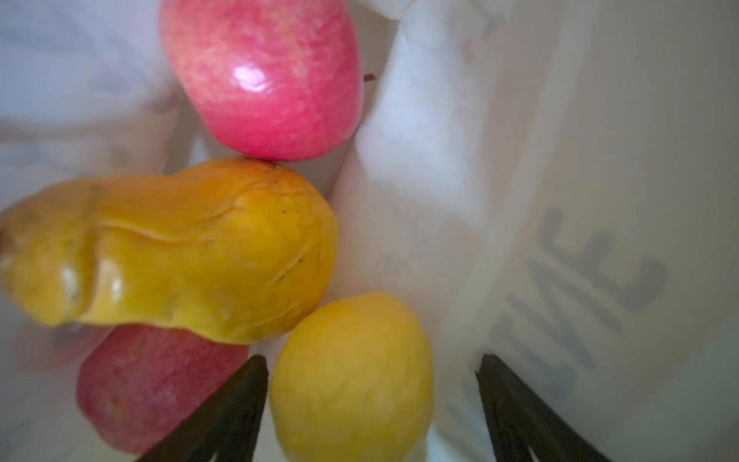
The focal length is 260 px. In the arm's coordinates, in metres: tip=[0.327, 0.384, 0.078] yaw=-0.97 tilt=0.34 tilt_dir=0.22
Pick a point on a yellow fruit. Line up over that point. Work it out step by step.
Yellow fruit: pixel (373, 384)
Where the gripper would land: (370, 370)
Gap right in the picture ≈ -0.001 m
Gap up in the picture ≈ 0.007 m (measured in the arm's xy plane; from this camera angle, the point appears below the landing spot)
Picture right, in the arm's axes = (cos(yaw), sin(yaw)) = (cos(-0.97), sin(-0.97)) = (0.565, -0.825)
Picture up, in the arm's axes = (-sin(yaw), cos(yaw)) = (0.825, 0.565)
Move = gap right × picture right + gap up × picture up = -0.001 × (0.565, -0.825) + 0.007 × (0.825, 0.565) = (0.005, 0.005) m
Goal = tip + move = (0.327, 0.384) + (0.005, 0.005) = (0.332, 0.389) m
Length of the move = √(0.005² + 0.005²) = 0.007 m
Lined up before moving (within 0.02 m)? 0.007 < 0.02, so yes
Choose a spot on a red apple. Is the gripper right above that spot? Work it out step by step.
Red apple: pixel (265, 60)
Where the gripper would land: (370, 370)
Gap right in the picture ≈ -0.030 m
Gap up in the picture ≈ 0.094 m
Picture right, in the arm's axes = (cos(yaw), sin(yaw)) = (cos(-0.97), sin(-0.97)) = (0.565, -0.825)
Picture up, in the arm's axes = (-sin(yaw), cos(yaw)) = (0.825, 0.565)
Move = gap right × picture right + gap up × picture up = -0.030 × (0.565, -0.825) + 0.094 × (0.825, 0.565) = (0.061, 0.078) m
Goal = tip + move = (0.327, 0.384) + (0.061, 0.078) = (0.388, 0.462) m
Length of the move = √(0.061² + 0.078²) = 0.099 m
Lined up (within 0.02 m)? 0.099 ≥ 0.02, so no
